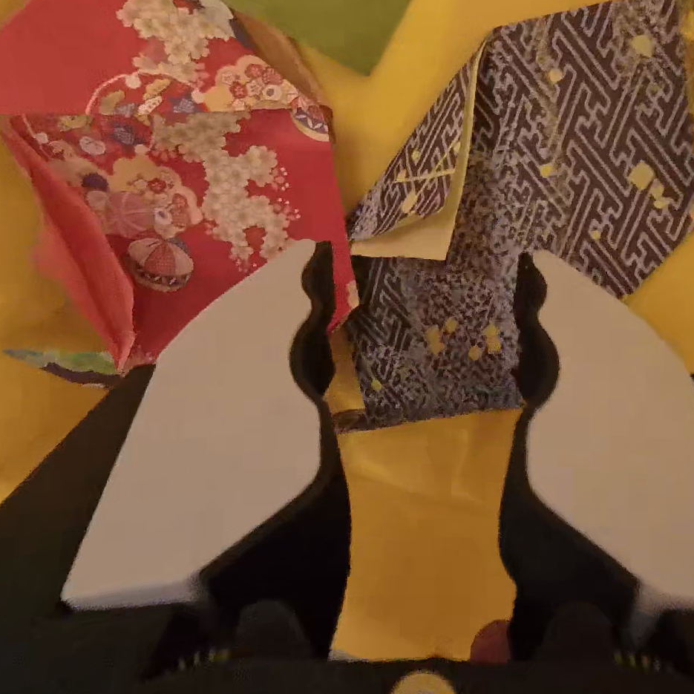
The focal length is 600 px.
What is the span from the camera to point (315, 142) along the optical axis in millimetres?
149

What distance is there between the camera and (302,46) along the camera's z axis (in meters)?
0.155

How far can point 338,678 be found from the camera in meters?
0.054

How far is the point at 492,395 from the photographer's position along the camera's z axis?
0.557 ft

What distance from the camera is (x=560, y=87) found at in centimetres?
13.3

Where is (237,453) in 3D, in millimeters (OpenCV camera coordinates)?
(-13, 13, 81)

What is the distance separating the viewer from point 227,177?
0.155 meters

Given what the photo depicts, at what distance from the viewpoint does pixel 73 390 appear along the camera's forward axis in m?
0.215

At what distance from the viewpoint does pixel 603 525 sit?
2.65 inches

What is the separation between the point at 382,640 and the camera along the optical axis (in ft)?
0.523

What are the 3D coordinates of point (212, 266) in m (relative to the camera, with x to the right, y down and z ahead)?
(-0.035, -0.023, 0.165)
